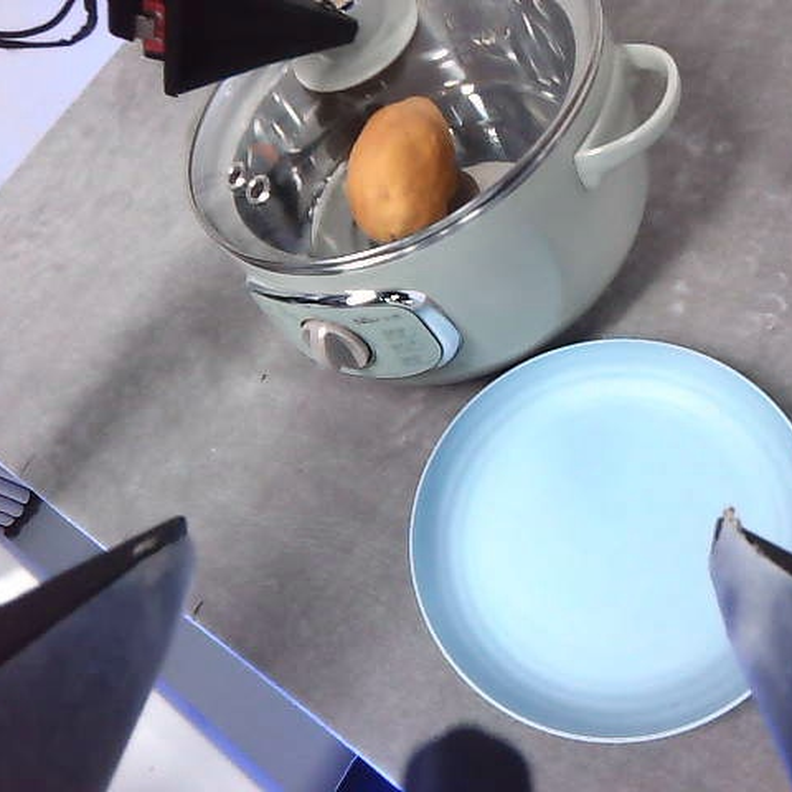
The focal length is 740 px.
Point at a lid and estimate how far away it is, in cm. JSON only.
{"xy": [505, 70], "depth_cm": 45.5}
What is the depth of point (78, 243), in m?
0.678
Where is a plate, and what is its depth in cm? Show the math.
Pixel: (579, 482)
Edges: (510, 713), (712, 359)
Size in the image = √((712 − 510)² + (713 − 359)²) = 408 px
Real size ≈ 19.9 cm
Depth = focal length × real size ÷ size in the image = 740 × 19.9 ÷ 408 = 36.1 cm
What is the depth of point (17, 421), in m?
0.596
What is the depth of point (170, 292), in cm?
59.8
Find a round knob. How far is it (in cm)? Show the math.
Pixel: (337, 347)
Edges: (302, 335), (369, 357)
Size in the image = √((369 − 302)² + (357 − 335)²) = 71 px
Real size ≈ 4.0 cm
Depth = focal length × real size ÷ size in the image = 740 × 4.0 ÷ 71 = 41.7 cm
